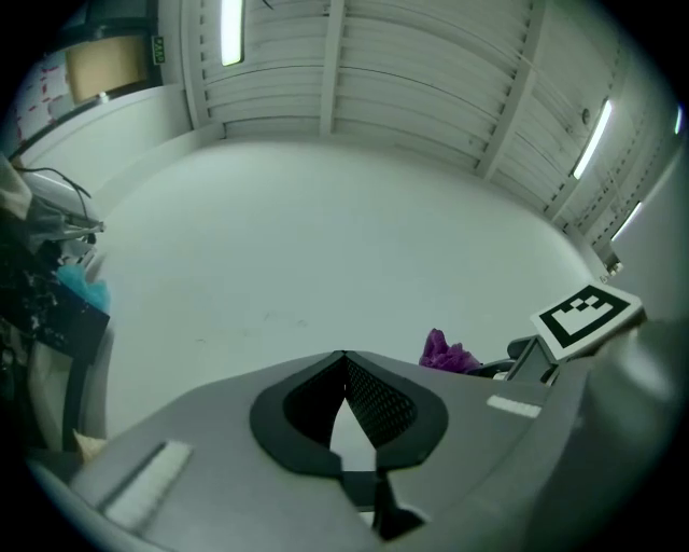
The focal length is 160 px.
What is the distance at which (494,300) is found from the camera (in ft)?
1.29

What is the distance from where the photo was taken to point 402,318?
33.5 cm

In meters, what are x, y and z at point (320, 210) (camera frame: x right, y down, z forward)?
(-0.083, -0.217, 0.538)

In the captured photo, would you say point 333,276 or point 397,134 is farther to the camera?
point 397,134

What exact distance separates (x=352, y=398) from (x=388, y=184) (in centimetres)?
87.7

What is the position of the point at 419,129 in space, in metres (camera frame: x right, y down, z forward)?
(0.850, -1.628, 1.386)

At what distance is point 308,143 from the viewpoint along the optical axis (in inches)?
43.99

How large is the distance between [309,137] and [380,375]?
187.2 cm

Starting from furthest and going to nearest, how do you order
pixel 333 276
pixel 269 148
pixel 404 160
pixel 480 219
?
pixel 404 160 > pixel 269 148 > pixel 480 219 > pixel 333 276

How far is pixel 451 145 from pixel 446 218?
1768 millimetres

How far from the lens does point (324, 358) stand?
0.315ft

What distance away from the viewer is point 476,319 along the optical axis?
34.8 centimetres

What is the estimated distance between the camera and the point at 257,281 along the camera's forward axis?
0.35 m

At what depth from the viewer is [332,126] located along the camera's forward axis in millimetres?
1312

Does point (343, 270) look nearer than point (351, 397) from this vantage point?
No

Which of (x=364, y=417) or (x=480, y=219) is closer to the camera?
(x=364, y=417)

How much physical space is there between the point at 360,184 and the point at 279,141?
1075mm

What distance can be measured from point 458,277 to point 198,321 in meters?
0.67

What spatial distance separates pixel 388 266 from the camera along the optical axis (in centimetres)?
41.9

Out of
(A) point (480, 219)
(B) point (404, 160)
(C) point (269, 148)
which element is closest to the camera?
(A) point (480, 219)

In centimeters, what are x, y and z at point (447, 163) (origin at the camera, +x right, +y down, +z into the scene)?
(121.4, -130.0, 151.0)

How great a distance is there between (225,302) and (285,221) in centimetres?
29.9

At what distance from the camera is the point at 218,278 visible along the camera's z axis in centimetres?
33.5
